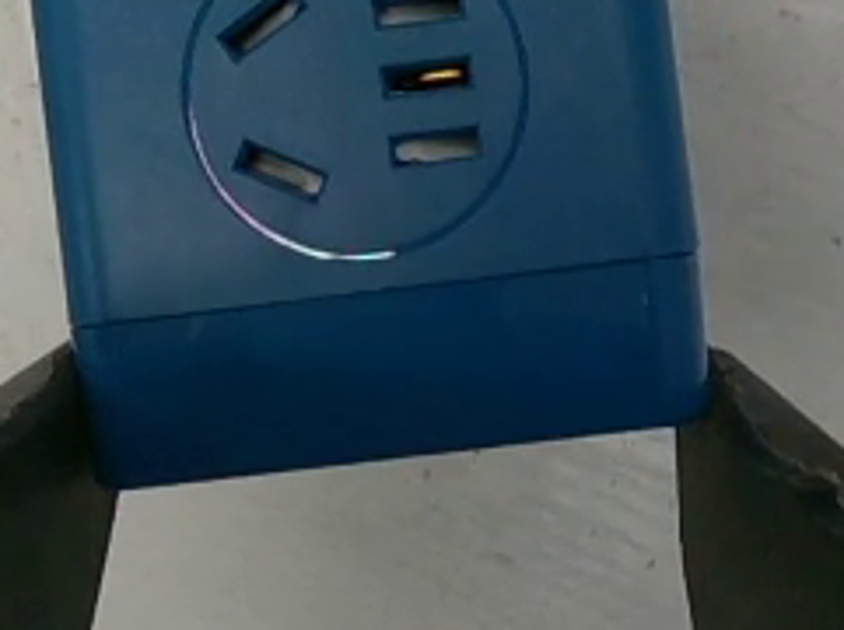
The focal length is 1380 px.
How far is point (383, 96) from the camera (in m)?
0.124
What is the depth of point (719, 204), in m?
0.221
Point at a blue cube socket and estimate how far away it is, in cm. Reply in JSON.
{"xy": [362, 61], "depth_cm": 12.4}
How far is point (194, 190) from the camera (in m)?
0.125
